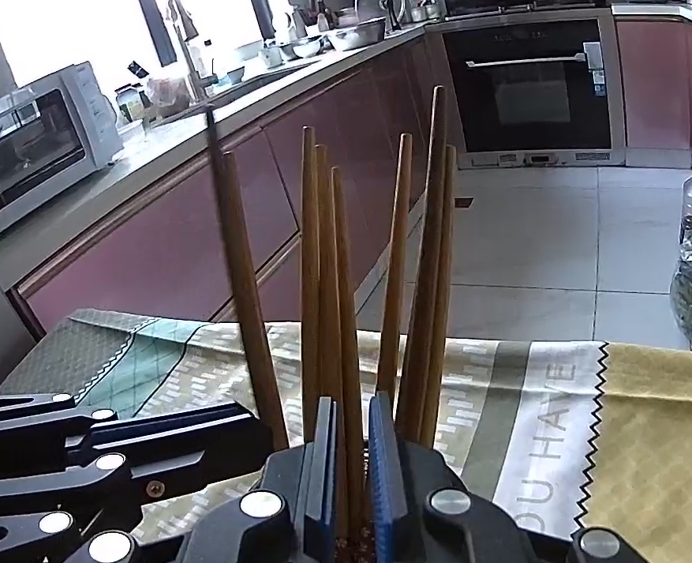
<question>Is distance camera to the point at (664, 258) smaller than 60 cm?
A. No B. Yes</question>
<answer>A</answer>
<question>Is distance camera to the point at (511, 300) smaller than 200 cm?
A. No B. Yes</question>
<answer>B</answer>
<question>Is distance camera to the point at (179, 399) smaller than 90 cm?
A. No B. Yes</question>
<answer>B</answer>
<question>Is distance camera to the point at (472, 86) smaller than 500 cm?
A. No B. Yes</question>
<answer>B</answer>
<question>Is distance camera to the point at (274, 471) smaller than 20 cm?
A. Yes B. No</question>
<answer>A</answer>
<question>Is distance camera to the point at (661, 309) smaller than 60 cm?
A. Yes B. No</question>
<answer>B</answer>
